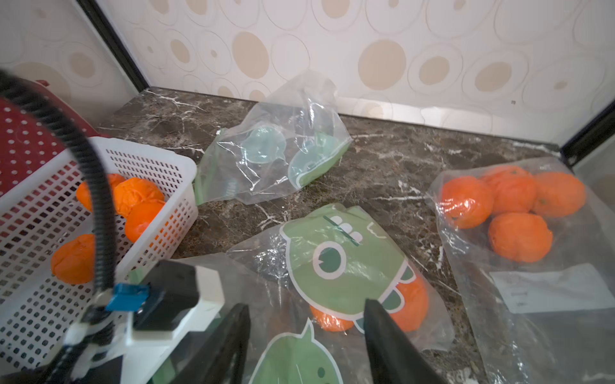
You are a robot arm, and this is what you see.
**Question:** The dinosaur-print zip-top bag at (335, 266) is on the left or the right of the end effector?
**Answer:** right

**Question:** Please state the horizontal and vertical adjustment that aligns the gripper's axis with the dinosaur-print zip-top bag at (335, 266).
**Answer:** 3.4 centimetres to the right / 10.7 centimetres down

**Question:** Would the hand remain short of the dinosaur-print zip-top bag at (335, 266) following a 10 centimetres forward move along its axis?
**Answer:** Yes

